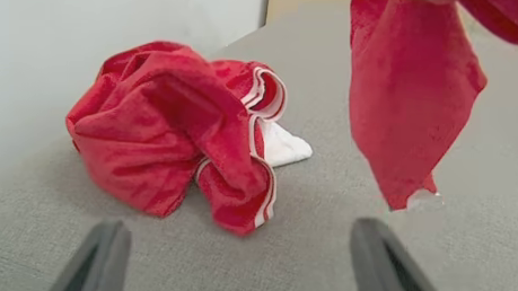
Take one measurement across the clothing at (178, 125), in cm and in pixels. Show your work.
True size ≈ 12.6 cm
Edge pixels: (157, 216), (195, 52)
Size in pixels = √((195 − 157)² + (216 − 52)²) = 168 px
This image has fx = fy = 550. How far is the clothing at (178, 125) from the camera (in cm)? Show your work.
Distance from the camera = focal length × true size / size in pixels = 550 × 12.6 / 168 = 41.2 cm
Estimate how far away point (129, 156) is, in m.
0.403
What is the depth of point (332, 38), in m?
0.831
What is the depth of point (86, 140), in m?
0.412
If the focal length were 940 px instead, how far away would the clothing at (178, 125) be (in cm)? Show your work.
Distance from the camera = focal length × true size / size in pixels = 940 × 12.6 / 168 = 70.5 cm
